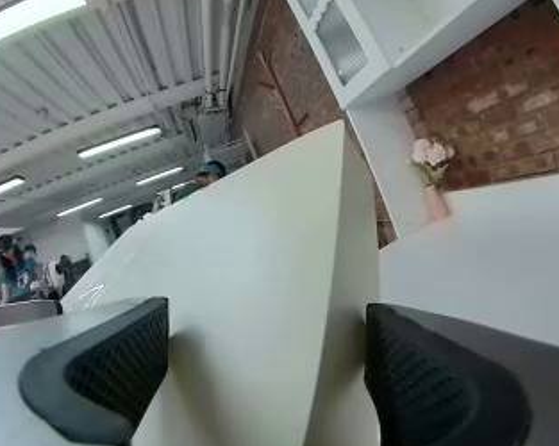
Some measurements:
How far would I have to move to get from pixel (402, 168) to the board at pixel (254, 404) in a straight line (inches)? Just the number.
40.2
Camera distance of the board at pixel (254, 404) (inches)? Just the number.
2.8
At what distance from the camera does pixel (384, 225) appear (inches)? Just the number.
60.7
